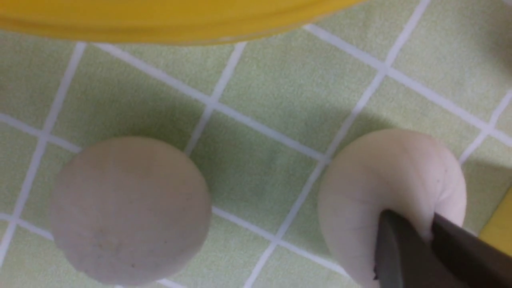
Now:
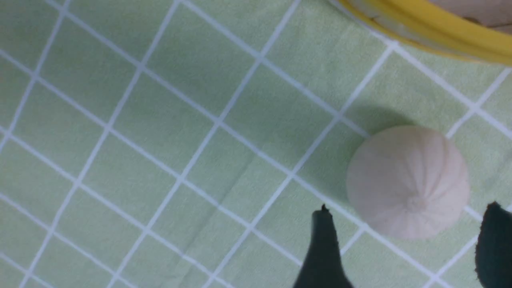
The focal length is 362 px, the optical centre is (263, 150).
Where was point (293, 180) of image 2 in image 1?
[15, 228]
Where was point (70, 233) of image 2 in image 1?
out of view
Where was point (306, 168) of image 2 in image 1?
[28, 210]
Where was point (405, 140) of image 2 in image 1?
[89, 161]
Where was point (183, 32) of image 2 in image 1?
out of view
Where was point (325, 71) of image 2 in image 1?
[9, 79]
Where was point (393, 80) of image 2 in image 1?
[101, 80]
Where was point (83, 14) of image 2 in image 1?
out of view
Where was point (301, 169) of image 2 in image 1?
[22, 213]
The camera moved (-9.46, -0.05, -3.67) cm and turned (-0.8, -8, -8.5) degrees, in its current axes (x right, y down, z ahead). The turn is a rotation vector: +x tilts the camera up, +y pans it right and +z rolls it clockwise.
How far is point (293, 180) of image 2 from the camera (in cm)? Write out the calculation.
In image 1: (15, 228)
Lens distortion: small
With the camera's turn undone = (15, 228) rotated by (0.8, 8, 8.5) degrees = (76, 186)
Parallax in x = 76 − 293 = -217 px
Pixels from centre = 76 − 263 = -187 px
Depth = (focal length × move right − pixels from centre × move ahead) ÷ parallax = (362 × (-9.46) − (-187) × (-3.67)) ÷ (-217) = (-3424.52 − 686.29) ÷ (-217) = -4110.81 ÷ (-217) = 18.9 cm
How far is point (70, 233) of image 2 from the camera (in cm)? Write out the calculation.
In image 1: out of view, so can't triangulate
Depth ≈ 22.1 cm
